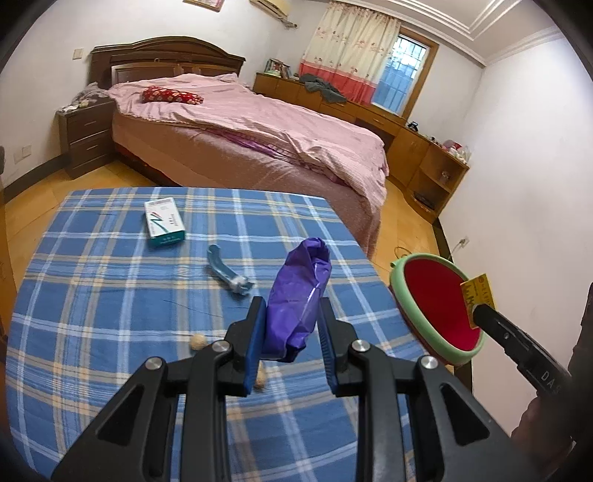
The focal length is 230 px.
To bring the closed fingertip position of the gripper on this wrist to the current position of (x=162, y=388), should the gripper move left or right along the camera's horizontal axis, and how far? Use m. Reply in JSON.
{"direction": "left", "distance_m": 0.041}

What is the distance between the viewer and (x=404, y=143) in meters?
2.525

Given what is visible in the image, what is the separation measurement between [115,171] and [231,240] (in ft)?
5.187

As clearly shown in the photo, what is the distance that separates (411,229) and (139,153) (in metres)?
2.299

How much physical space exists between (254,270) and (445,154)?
276.1 cm

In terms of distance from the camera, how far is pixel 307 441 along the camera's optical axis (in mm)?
152

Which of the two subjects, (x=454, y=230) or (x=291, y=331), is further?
(x=454, y=230)

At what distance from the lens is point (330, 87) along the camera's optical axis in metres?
2.684

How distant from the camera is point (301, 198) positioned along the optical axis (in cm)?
48.1

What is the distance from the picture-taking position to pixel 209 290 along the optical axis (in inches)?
9.83

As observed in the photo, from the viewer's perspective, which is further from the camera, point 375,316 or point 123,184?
point 123,184

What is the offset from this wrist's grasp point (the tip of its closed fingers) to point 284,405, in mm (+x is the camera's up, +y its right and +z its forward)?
(-117, -9, 46)

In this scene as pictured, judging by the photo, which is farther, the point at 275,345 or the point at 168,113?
the point at 168,113

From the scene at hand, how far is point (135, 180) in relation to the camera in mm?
1200

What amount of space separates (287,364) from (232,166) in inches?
35.69

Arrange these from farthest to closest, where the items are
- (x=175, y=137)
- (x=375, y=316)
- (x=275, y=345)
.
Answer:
(x=175, y=137), (x=375, y=316), (x=275, y=345)

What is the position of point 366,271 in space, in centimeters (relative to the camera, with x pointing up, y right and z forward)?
(-4.5, 12.0, 36.3)

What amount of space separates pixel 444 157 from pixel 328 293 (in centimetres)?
269.2

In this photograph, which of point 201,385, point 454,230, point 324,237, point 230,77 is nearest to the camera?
point 201,385

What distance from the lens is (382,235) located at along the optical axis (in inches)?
65.65

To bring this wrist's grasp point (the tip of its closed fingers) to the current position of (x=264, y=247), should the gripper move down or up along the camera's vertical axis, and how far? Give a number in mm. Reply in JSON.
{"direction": "up", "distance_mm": 31}

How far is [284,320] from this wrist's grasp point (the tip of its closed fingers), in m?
0.030

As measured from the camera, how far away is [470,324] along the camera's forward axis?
140 millimetres

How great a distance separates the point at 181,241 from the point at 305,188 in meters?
0.667

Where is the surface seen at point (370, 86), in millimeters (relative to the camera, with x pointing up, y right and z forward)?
(2294, 1101, 2576)

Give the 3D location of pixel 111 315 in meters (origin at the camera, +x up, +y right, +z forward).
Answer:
(-0.075, -0.196, 0.177)

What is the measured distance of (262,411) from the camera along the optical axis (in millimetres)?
167
